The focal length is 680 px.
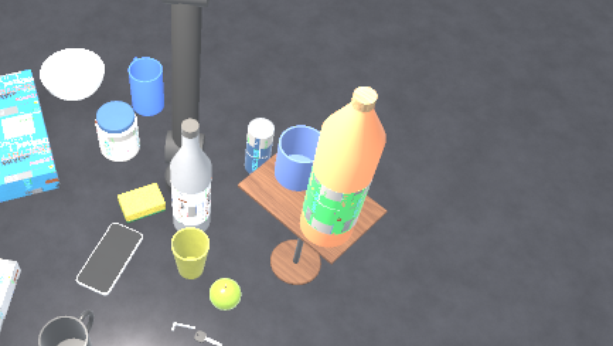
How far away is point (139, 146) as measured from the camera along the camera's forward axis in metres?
1.463

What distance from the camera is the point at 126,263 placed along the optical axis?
1297mm

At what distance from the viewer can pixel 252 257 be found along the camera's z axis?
1352 mm

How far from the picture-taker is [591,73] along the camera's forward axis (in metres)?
1.771

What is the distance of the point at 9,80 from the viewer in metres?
1.463

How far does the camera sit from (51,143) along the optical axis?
144.9 centimetres

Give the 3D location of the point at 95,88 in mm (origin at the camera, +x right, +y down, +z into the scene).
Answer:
(-473, -191, 1497)

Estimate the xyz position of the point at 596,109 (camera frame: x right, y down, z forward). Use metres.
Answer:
(0.653, -0.140, 1.701)

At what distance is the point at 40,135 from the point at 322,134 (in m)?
0.726

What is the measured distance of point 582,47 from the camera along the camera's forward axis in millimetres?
1821

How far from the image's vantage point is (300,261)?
135.2 cm

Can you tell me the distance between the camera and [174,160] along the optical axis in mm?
1210

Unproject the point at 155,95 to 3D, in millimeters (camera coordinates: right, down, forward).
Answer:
(-334, -171, 1485)
